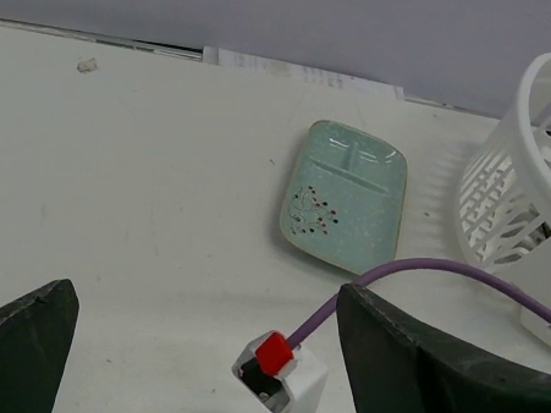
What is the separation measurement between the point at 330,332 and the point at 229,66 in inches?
15.93

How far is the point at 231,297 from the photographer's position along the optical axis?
467 millimetres

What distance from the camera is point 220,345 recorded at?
43.4 cm

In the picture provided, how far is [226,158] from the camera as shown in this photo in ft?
1.895

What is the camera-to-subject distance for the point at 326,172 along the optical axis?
1.949 feet

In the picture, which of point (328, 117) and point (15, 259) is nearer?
point (15, 259)

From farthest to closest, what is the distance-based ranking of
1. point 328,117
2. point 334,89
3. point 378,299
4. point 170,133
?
point 334,89 > point 328,117 > point 170,133 > point 378,299

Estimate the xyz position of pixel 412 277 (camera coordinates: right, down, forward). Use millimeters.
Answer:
(153, 81, 555)

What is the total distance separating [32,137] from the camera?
50.9cm

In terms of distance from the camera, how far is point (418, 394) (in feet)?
0.288

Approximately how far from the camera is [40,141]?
1.673 ft

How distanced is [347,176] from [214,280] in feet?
0.736

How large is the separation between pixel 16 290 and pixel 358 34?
57.4 cm

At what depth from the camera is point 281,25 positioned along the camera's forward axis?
701 millimetres

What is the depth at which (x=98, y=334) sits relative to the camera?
1.325 feet

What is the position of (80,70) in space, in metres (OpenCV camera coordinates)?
(-0.247, -0.173, 0.594)

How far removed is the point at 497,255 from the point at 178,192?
1.146ft

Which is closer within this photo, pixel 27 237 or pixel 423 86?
pixel 27 237

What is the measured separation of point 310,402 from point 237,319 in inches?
7.21

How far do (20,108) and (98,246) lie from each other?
20.7 centimetres

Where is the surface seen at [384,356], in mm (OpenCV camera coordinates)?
(24, 33, 107)

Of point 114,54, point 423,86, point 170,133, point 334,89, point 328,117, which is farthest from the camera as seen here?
point 423,86

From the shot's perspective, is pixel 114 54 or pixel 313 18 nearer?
pixel 114 54
